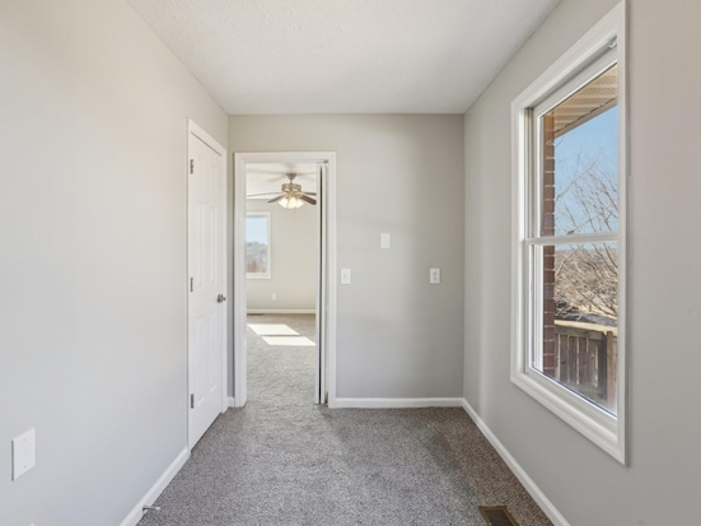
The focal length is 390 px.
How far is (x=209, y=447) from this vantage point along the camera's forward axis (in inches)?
99.6

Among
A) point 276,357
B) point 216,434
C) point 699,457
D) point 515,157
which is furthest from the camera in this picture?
point 276,357

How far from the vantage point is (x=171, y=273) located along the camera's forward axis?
216cm

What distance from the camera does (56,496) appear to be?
1315 mm

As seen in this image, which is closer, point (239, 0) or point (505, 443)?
point (239, 0)

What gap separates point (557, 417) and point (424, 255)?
1631 mm

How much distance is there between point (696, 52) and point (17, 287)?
208 cm

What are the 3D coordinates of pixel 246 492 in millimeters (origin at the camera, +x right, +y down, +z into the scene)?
(-561, 1226, 2075)

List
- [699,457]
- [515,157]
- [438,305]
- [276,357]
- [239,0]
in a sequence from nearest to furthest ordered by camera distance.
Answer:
[699,457] → [239,0] → [515,157] → [438,305] → [276,357]

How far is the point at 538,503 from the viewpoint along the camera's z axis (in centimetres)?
196

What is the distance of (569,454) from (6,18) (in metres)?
2.58

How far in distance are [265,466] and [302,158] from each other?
2.25 m

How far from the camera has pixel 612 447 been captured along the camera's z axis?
143cm

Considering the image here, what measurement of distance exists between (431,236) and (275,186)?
13.4 feet

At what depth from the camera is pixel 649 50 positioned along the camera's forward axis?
1.26m

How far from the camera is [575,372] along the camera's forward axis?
183 centimetres

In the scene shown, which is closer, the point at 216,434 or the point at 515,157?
the point at 515,157

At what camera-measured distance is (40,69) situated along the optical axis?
1.22m

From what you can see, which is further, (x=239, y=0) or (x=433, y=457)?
(x=433, y=457)

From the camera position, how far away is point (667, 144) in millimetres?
1207

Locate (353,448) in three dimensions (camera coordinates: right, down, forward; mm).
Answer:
(14, 1212, 2543)

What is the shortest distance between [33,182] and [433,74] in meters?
2.19

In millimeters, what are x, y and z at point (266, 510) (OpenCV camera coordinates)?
(-421, 1232, 1938)
